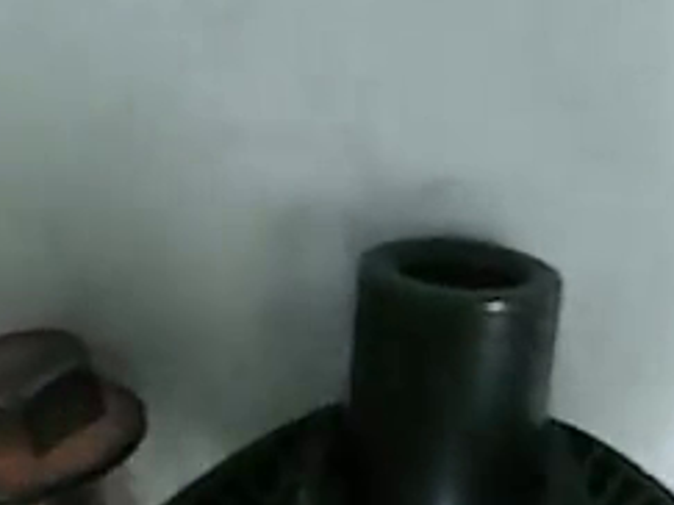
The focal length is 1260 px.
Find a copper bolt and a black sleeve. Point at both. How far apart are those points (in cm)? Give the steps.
Copper bolt: at (26, 434), depth ≈ 11.6 cm
Black sleeve: at (445, 434), depth ≈ 11.3 cm
Gap in the image plane ≈ 3.8 cm
Depth gap = 11.6 - 11.3 = 0.3 cm
Distance = √(gap in the image plane² + depth gap²) = √(3.8² + 0.3²) = 3.8 cm
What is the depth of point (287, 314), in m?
0.126
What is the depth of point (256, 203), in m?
0.122
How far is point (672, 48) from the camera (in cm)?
11.9
